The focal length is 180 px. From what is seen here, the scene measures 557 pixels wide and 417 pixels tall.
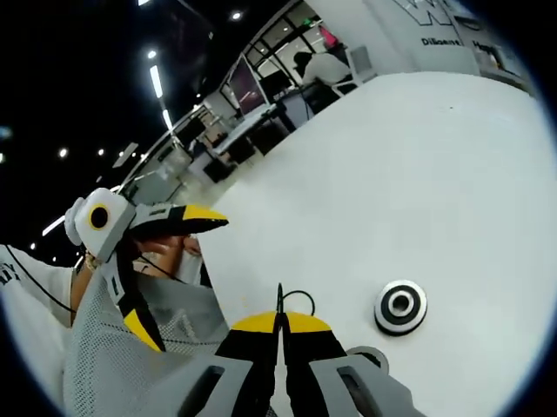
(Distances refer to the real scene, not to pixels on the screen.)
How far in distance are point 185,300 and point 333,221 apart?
0.247 metres

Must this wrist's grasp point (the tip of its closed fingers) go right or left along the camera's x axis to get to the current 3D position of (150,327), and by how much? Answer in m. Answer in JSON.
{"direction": "left", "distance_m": 0.122}

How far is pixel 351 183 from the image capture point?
0.826 feet

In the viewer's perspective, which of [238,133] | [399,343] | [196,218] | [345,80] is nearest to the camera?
[399,343]

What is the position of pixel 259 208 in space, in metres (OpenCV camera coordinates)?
(-0.040, -0.023, 0.350)

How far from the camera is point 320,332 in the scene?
7.5cm

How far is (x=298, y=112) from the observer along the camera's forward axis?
5.753ft

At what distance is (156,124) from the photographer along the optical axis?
332.2 centimetres

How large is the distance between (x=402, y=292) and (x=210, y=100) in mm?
5339

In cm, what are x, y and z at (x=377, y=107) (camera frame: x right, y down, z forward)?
(26.9, -31.6, 39.1)

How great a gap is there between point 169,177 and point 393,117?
16.984 feet

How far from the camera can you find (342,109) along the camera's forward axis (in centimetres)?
51.3

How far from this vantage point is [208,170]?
3.239m

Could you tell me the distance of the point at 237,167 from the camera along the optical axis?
3.396 metres

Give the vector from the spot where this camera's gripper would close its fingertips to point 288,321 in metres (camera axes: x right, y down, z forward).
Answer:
(0.000, -0.007, -0.037)

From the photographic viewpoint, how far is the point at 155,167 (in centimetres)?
399.8

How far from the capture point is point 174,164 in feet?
13.842

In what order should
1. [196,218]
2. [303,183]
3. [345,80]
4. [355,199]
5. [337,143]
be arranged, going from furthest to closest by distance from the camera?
[345,80] → [337,143] → [303,183] → [355,199] → [196,218]

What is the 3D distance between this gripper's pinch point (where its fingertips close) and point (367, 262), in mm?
91

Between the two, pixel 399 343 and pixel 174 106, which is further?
pixel 174 106

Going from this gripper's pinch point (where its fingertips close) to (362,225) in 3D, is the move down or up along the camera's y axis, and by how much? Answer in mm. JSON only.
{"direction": "up", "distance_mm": 56}

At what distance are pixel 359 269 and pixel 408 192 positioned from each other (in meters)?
0.115

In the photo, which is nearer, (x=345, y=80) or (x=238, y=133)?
(x=238, y=133)

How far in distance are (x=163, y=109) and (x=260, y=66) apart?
2.438 metres

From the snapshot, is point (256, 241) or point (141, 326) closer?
point (141, 326)

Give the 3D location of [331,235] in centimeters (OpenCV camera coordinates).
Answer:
(5.9, 1.8, 21.1)

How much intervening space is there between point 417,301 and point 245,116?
0.935 metres
